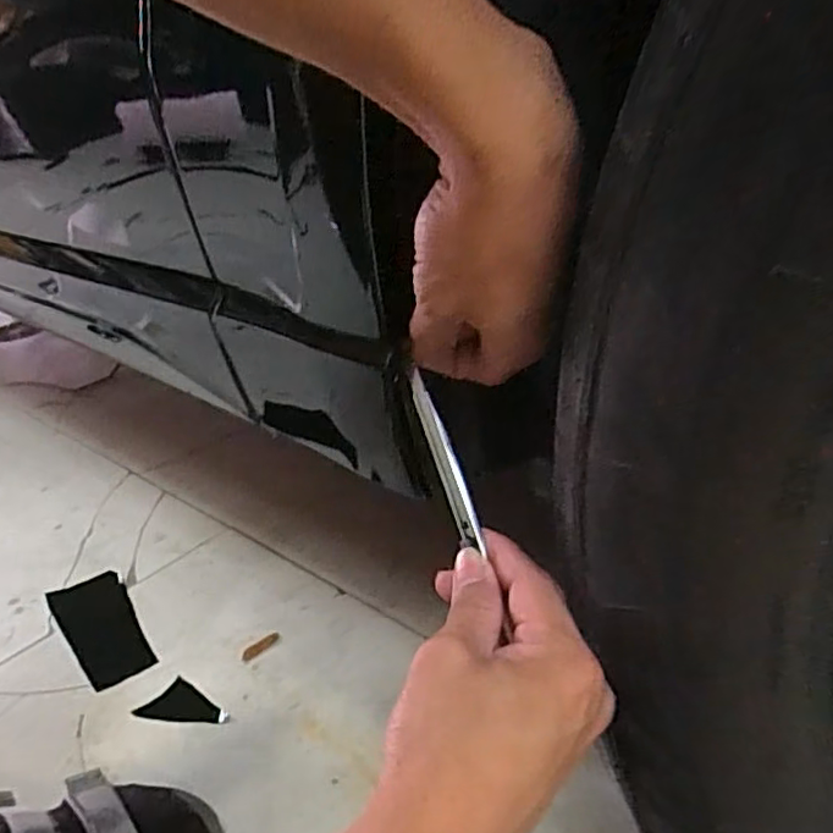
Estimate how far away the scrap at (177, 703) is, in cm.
61.2
